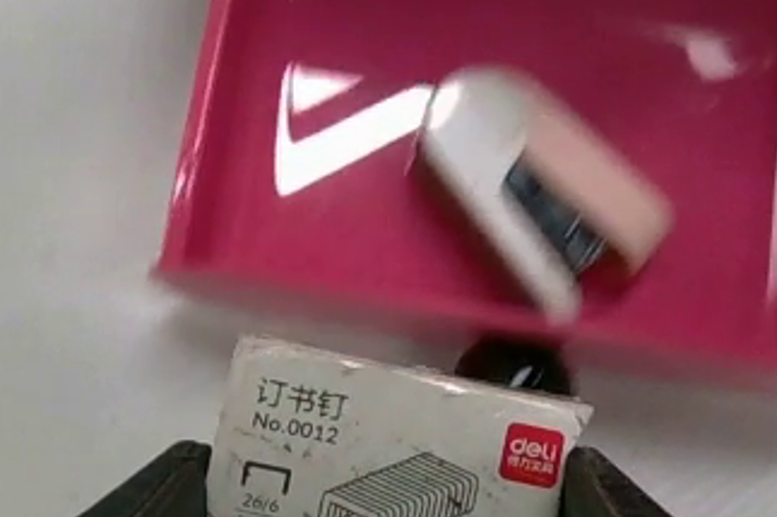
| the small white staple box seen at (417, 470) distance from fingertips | 0.5 centimeters |
